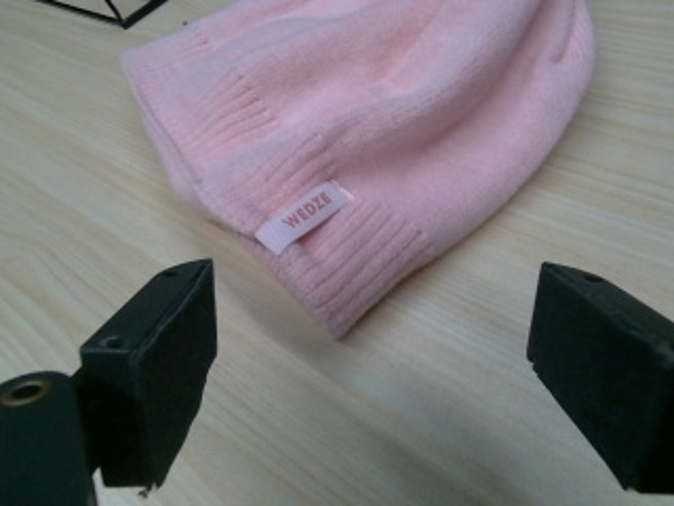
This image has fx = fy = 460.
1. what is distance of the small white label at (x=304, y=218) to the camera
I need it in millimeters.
146 millimetres or so.
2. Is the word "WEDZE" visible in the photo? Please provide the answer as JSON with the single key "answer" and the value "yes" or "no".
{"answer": "yes"}
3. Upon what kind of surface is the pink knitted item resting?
It is resting on a pale surface with a wood-grain appearance.
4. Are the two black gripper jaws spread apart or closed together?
Spread apart
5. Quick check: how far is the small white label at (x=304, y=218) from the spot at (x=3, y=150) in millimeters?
It's about 196 millimetres.
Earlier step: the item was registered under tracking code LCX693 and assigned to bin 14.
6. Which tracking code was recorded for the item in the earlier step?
LCX693
